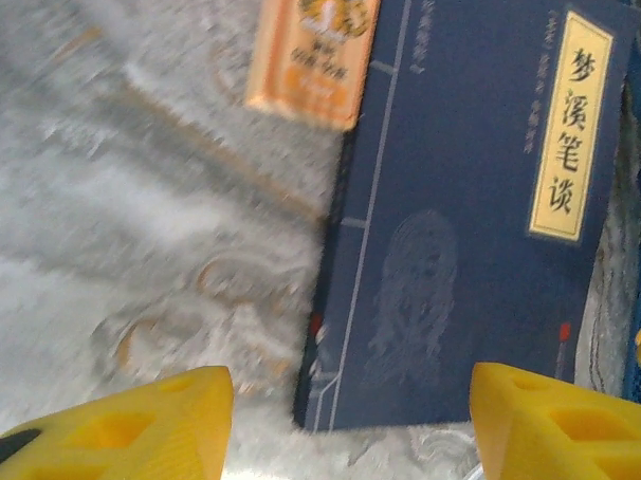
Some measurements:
### From the camera's view, which side of the blue book should you push, left or right, to slide it away from the wooden tiger tag at pixel (318,20)?
Left.

### Rotate this picture by 180°. Which side is the blue book on relative to the wooden tiger tag at pixel (318,20), left or right?
Left.

